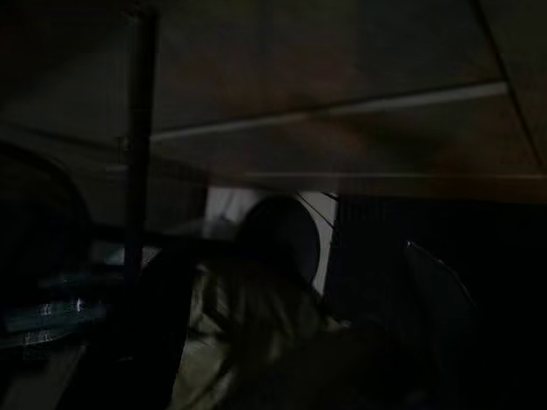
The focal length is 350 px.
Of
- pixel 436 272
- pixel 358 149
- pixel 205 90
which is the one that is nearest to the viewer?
pixel 436 272

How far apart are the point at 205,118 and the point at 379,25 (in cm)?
20.7

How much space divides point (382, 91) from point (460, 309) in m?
0.147

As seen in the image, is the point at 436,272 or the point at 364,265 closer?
the point at 436,272

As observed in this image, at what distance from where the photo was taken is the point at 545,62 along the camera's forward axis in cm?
14.9

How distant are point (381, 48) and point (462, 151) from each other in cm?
21.1

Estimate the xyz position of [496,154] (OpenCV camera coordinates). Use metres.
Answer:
(0.203, -0.046, 0.318)

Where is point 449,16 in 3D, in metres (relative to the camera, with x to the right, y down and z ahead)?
(0.063, -0.068, 0.125)

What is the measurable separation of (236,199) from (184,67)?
0.964 metres

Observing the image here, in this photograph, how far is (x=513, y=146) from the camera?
0.284m

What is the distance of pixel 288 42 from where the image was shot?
15.8 centimetres

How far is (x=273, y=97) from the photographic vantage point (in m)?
0.237

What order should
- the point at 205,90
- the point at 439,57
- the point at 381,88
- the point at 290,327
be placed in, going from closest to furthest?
the point at 439,57
the point at 381,88
the point at 205,90
the point at 290,327

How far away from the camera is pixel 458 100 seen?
0.201 metres

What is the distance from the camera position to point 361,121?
0.266 m

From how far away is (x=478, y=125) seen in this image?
9.53 inches

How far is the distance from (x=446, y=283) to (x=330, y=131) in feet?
0.772

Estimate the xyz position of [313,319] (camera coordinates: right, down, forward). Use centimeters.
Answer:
(9.7, 28.1, 86.7)

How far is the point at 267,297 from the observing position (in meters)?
0.842

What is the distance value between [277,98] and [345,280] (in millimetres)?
703

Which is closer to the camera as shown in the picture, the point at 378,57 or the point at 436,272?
the point at 436,272

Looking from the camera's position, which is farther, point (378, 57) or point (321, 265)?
point (321, 265)

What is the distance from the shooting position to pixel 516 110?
20.6 cm
